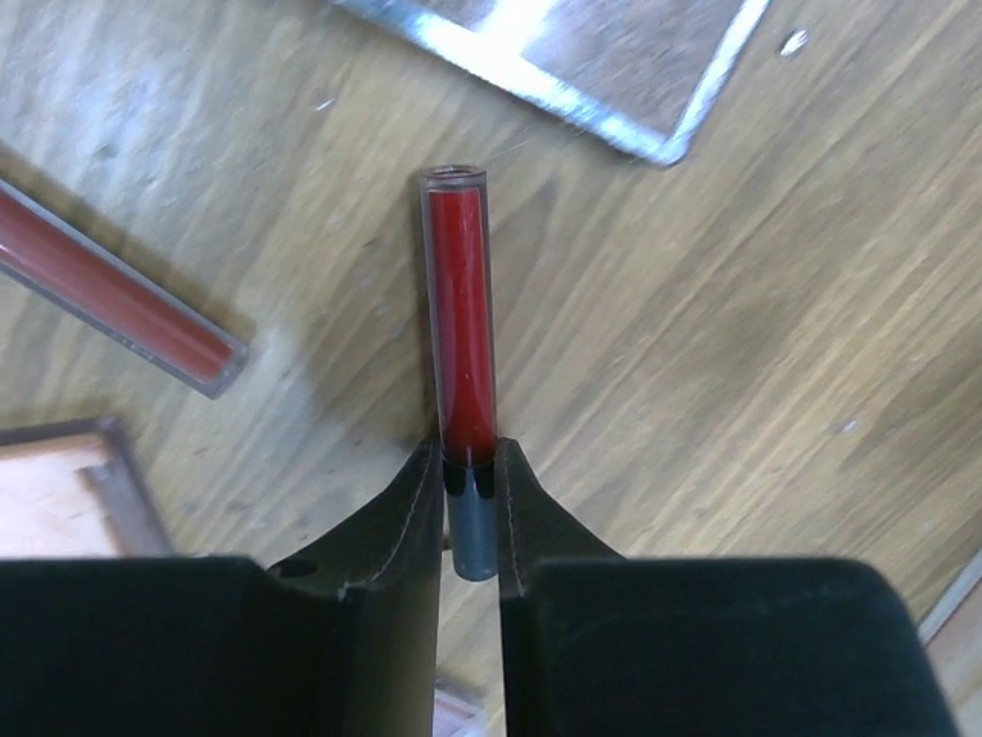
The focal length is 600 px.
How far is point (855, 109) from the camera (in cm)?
13.0
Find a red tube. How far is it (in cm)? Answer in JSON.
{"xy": [454, 191], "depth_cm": 11.3}
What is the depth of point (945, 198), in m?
0.14
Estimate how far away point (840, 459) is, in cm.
18.1
